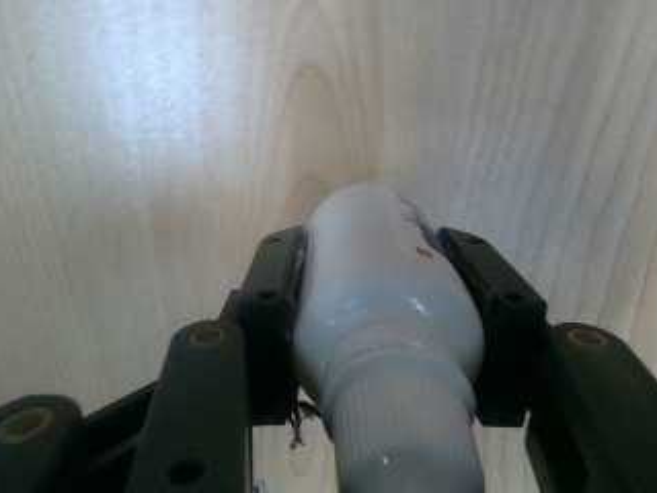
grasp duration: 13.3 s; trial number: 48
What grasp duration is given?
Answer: 13.3 s
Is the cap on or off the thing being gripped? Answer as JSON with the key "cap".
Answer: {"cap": "on"}
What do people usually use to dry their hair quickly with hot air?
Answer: A hair dryer
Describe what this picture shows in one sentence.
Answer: A black robotic gripper holds a white bottle between its two fingers, in front of a pale wood-grain surface.
distance from camera to the spot at (x=187, y=132) in centimetres? Roughly is fine.
Answer: 12cm
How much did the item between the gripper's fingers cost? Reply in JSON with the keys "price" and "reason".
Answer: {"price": null, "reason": "The photo doesn't show what it cost, so I can't tell."}
Please report the distance between the lens and the white plastic bottle near (x=382, y=294). I need it in centimetres. Roughly is fine.
Answer: 7cm
